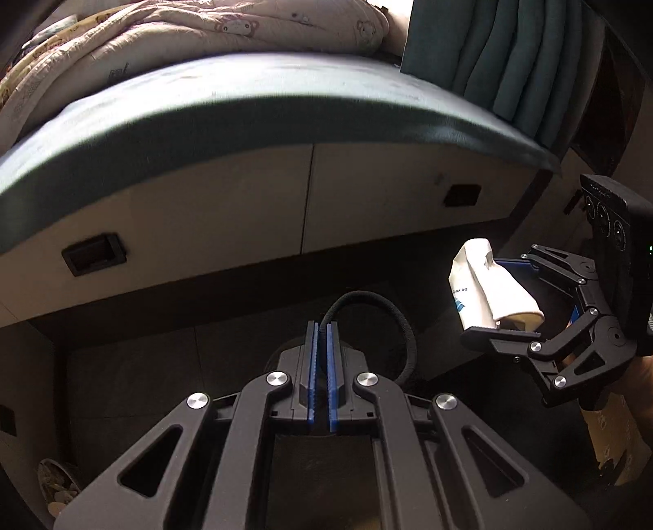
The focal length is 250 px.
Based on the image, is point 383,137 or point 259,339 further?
point 259,339

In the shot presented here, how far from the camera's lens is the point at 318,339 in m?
0.112

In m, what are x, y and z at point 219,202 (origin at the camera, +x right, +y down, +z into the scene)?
(-0.087, -0.058, 0.191)

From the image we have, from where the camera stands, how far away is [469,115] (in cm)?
20.7

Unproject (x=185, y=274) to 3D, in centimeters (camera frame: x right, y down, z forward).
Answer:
(-14.6, 0.2, 23.8)

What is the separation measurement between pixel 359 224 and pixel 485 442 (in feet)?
0.845

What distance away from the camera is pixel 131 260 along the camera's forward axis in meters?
0.191

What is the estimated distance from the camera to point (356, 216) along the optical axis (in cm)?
27.1

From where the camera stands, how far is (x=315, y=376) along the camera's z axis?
86 millimetres

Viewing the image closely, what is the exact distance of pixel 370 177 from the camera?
0.232 metres

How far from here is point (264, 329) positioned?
83.4 centimetres

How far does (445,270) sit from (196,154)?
749 millimetres

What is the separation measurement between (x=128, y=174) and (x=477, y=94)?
1.859 feet

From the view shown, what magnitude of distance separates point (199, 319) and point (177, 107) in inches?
30.98

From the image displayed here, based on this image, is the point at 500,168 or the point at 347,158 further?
the point at 500,168

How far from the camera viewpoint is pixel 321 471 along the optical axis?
574 mm

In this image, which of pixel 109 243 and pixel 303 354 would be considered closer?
pixel 303 354

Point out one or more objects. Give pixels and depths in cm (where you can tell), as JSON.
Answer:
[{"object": "slipper", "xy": [55, 485]}, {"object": "black hair tie", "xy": [391, 321]}, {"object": "teal curtain", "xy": [509, 53]}, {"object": "cup", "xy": [485, 285], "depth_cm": 14.1}, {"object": "patterned quilt", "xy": [203, 29]}]
